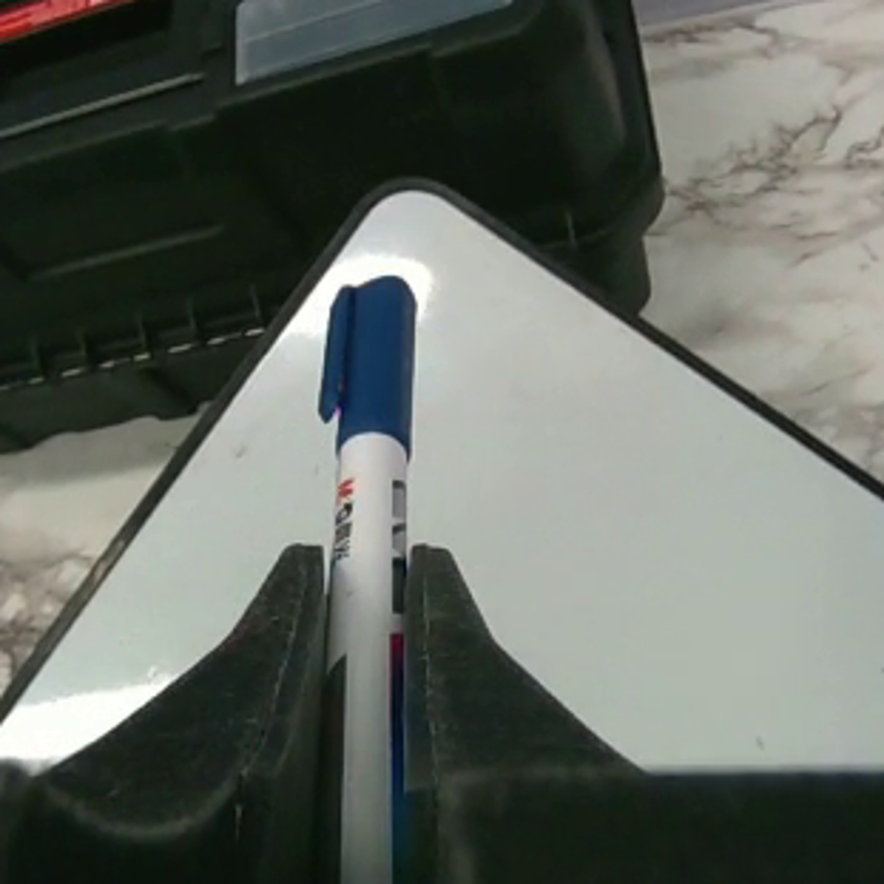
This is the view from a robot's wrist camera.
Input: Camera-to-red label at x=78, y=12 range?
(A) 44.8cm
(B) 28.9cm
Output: (A)
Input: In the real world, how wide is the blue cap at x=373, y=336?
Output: 1.4cm
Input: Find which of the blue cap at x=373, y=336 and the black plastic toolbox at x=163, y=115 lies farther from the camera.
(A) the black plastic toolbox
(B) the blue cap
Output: (A)
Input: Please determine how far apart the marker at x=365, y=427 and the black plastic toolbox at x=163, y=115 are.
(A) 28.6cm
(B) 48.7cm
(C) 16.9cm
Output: (A)
